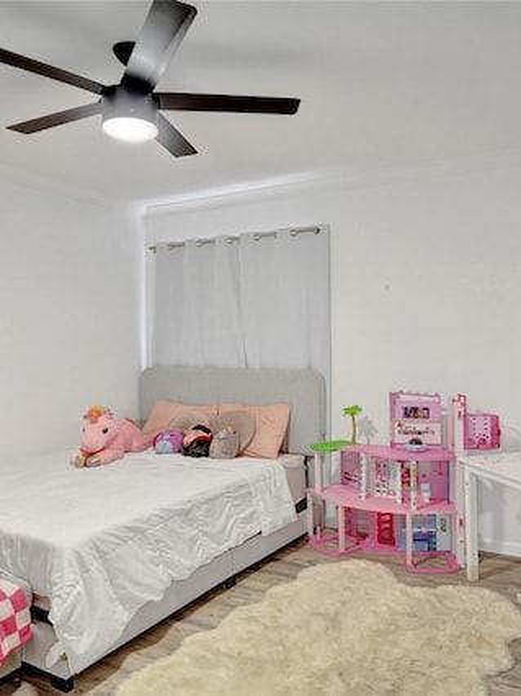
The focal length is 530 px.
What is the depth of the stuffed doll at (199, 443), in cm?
369.3
